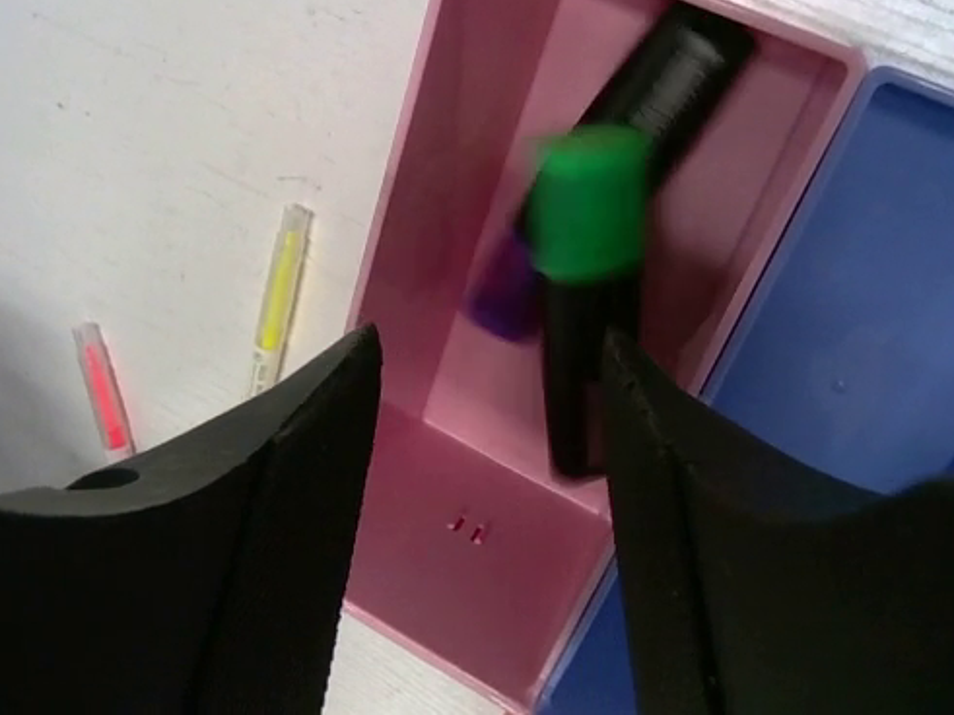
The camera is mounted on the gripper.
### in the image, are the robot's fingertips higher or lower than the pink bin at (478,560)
Higher

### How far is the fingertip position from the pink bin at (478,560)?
About 9.6 centimeters

